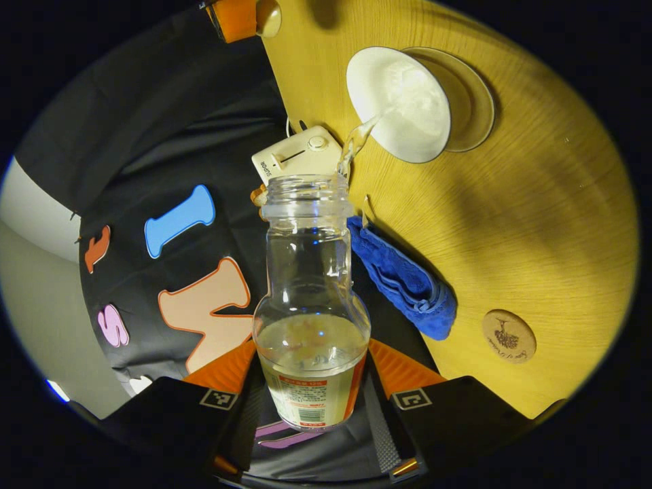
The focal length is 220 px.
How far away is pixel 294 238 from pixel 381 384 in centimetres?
8.9

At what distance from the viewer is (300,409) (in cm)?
8.6

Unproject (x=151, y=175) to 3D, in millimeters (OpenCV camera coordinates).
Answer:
(-524, -246, 469)

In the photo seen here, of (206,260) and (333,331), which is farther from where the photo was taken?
(206,260)

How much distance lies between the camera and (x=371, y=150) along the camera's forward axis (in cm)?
26.4

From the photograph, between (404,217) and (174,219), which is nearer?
(404,217)

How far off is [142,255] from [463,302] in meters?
0.763

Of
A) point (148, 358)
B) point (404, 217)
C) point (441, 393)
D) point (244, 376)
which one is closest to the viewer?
point (441, 393)

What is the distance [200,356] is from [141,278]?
30.7 centimetres

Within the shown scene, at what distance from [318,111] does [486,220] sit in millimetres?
327

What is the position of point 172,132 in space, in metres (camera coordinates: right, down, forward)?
(-0.423, -0.369, 0.420)

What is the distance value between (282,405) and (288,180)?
0.137 meters

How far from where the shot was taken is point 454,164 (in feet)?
0.510

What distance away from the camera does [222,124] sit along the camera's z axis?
452mm

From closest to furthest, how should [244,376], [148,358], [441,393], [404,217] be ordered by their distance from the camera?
[441,393] → [244,376] → [404,217] → [148,358]

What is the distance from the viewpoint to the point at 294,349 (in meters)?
0.085

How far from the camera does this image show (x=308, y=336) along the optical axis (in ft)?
0.283

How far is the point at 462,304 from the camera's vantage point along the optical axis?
247 mm

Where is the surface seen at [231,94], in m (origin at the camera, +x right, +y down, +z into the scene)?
(-0.248, -0.472, 0.414)

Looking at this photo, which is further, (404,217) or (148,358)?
(148,358)

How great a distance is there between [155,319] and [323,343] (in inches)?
23.41

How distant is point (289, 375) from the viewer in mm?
82

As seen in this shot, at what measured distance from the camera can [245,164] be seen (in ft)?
1.668
